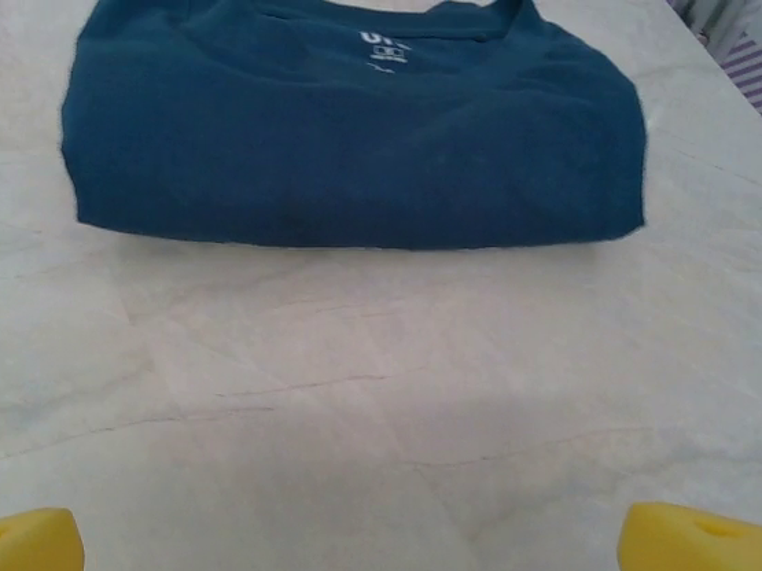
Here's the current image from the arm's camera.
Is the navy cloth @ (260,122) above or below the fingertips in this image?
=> Above.
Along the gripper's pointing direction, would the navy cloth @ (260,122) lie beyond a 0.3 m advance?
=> No.
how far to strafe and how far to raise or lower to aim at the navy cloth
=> Left 0.031 m, then up 0.054 m.
